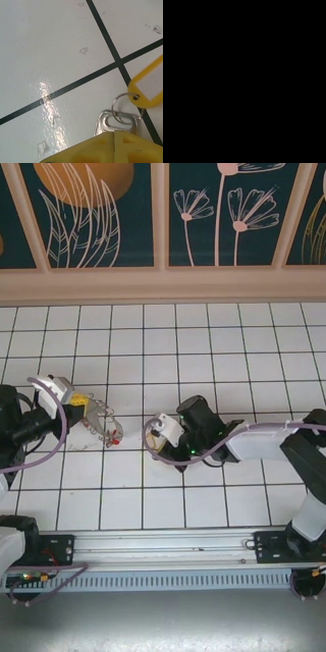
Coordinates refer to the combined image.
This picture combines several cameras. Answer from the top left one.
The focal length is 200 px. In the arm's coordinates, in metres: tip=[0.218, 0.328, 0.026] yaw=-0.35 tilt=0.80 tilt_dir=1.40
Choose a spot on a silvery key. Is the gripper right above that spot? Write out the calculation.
Silvery key: pixel (104, 122)
Spot straight below the gripper: (120, 141)
Offset right in the picture ≈ -0.008 m
Offset up in the picture ≈ 0.011 m
Picture right, in the arm's axes = (cos(yaw), sin(yaw)) = (cos(-0.35), sin(-0.35)) = (0.939, -0.343)
Picture up, in the arm's axes = (-sin(yaw), cos(yaw)) = (0.343, 0.939)
Move = offset right · picture right + offset up · picture up = -0.008 · (0.939, -0.343) + 0.011 · (0.343, 0.939) = (-0.004, 0.013) m
Goal = tip + move = (0.218, 0.328) + (-0.004, 0.013) = (0.214, 0.341) m
Distance to move = √((-0.004)² + 0.013²) = 0.014 m
Lined up (within 0.02 m)? 0.014 < 0.02, so yes
